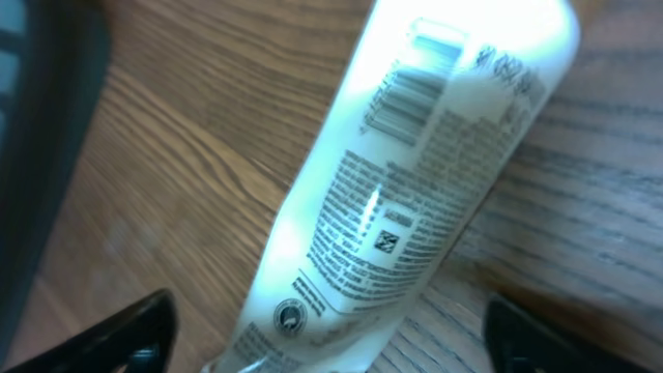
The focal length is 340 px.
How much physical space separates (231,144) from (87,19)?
0.488 ft

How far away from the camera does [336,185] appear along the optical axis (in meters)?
0.074

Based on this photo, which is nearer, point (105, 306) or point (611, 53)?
point (611, 53)

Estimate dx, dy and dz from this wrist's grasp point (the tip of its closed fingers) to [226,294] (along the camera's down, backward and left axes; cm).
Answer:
(1.7, -6.3, 4.8)

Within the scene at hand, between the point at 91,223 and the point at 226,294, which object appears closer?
the point at 226,294

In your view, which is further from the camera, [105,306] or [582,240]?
[105,306]

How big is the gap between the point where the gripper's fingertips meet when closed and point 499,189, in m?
0.064

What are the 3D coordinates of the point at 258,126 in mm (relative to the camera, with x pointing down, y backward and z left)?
(-26, -152, 32)

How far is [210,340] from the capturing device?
16.2cm

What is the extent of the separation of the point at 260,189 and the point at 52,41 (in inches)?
6.01

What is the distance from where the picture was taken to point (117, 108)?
205mm

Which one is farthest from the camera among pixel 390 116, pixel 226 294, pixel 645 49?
pixel 226 294

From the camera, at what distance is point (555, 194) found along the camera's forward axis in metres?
0.098

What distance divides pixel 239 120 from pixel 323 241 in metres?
0.101

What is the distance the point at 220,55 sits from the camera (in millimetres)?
164

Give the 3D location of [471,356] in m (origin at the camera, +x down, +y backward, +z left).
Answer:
(0.055, -0.107, -0.046)

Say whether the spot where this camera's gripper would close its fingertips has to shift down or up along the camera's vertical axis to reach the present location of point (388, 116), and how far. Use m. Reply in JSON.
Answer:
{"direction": "up", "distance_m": 0.049}

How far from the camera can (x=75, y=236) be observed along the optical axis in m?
0.225

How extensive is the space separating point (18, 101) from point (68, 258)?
0.107 m

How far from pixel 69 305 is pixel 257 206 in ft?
0.578

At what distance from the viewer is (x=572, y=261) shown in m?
0.096

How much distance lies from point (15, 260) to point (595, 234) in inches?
12.86

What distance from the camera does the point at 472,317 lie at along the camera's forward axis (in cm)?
10.8

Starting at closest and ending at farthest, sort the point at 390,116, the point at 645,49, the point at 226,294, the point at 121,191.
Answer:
the point at 390,116
the point at 645,49
the point at 226,294
the point at 121,191

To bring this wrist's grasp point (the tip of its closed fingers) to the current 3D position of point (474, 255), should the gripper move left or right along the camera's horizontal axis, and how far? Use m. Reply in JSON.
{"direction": "right", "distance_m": 0.047}

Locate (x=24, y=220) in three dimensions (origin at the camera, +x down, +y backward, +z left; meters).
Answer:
(0.023, -0.221, 0.202)

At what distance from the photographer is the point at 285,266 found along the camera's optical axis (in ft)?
0.261
